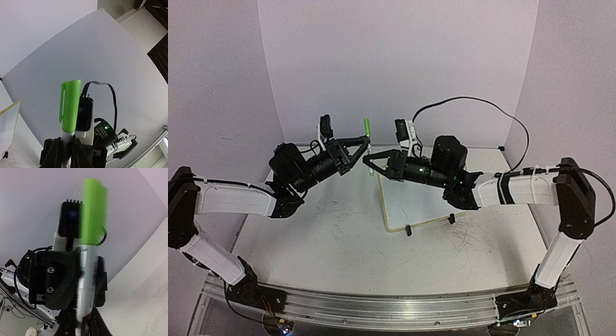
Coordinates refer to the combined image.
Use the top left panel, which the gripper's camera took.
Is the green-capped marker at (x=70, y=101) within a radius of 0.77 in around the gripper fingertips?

No

